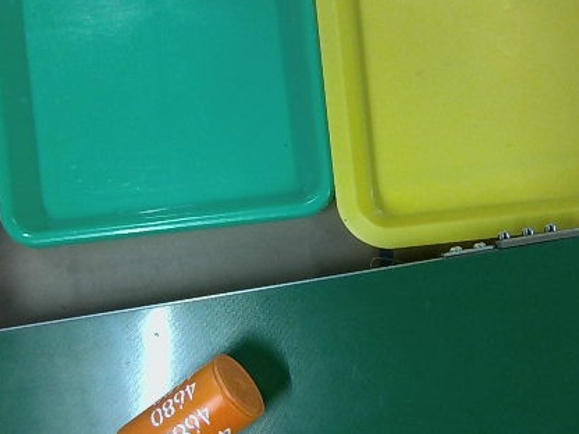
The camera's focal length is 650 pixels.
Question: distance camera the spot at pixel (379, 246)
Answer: 44.3 cm

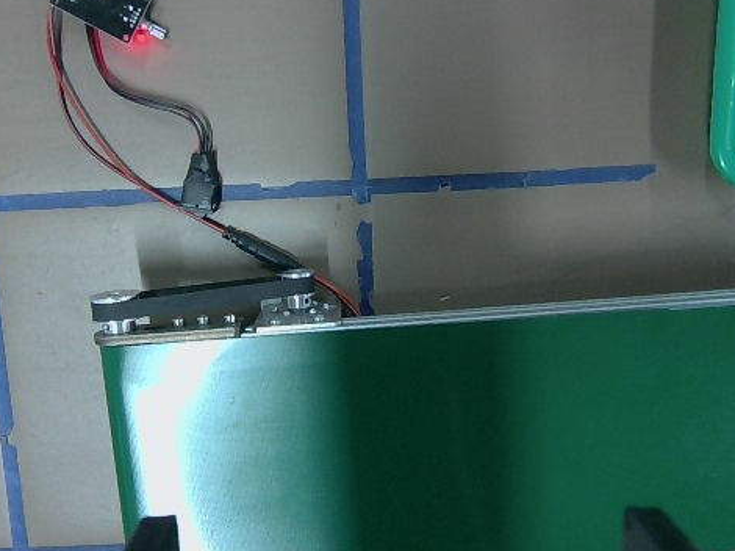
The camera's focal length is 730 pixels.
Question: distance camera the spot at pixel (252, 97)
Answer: 44.4 cm

